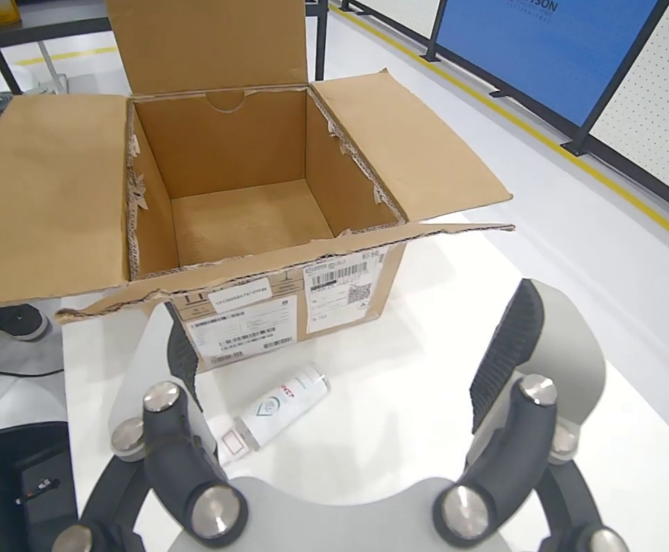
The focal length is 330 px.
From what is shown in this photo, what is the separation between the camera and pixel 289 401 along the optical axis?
1.141 feet

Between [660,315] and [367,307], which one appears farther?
[660,315]

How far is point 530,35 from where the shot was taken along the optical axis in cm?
203.1

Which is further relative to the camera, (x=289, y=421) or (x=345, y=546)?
(x=289, y=421)

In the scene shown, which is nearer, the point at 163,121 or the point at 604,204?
the point at 163,121

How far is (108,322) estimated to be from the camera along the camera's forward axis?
0.393 meters

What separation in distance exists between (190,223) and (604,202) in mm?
2065

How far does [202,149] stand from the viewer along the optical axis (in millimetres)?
479

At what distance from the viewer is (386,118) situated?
398mm

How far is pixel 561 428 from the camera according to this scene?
75mm

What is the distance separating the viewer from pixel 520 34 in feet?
6.826

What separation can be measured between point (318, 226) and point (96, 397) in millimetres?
323

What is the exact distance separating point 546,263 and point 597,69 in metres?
1.441

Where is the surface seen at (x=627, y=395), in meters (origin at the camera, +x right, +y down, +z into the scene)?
(0.345, 0.144, 0.364)

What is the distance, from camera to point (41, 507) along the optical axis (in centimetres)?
56.5

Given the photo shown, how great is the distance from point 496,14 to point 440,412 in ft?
9.454

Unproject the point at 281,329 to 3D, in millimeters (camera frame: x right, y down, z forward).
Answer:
(-56, 58, 348)
